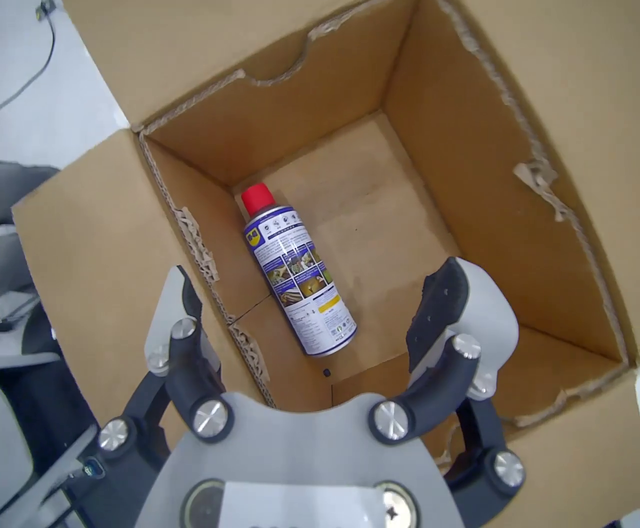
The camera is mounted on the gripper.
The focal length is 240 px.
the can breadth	59 mm
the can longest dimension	193 mm
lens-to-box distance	183 mm
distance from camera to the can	236 mm
